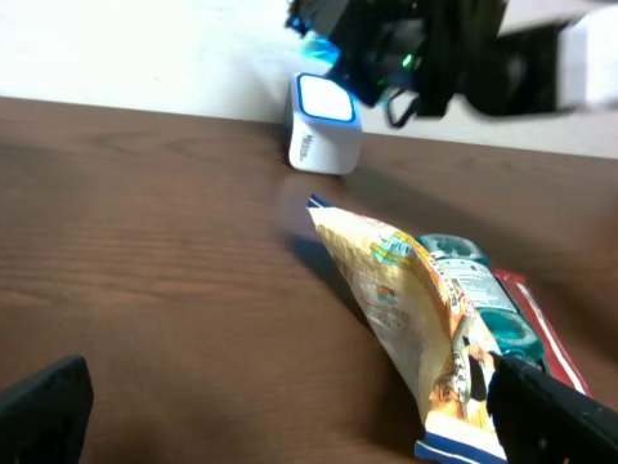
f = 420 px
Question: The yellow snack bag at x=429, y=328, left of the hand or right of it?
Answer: right

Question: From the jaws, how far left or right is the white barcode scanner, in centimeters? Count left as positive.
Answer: -4.2

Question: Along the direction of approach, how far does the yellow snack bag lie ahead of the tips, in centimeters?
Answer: 12.1

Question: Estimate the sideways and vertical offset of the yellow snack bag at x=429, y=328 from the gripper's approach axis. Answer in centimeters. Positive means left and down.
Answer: (-8.2, 8.3)

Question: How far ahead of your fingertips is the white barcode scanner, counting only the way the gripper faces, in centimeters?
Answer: 42.8

